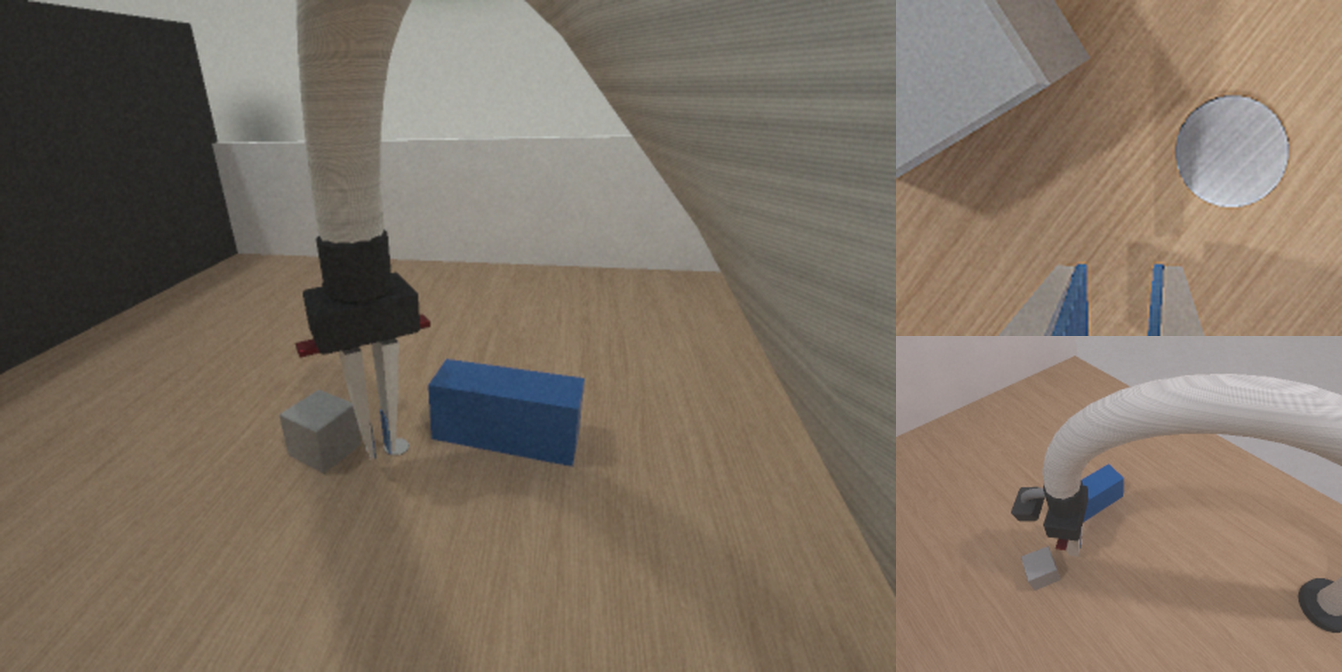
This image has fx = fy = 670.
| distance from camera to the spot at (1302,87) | 14.0 cm. |
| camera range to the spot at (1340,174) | 14.4 cm. |
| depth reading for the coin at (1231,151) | 14.2 cm. |
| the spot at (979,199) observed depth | 15.1 cm. |
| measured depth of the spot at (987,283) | 15.6 cm. |
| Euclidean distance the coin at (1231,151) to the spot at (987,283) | 6.2 cm. |
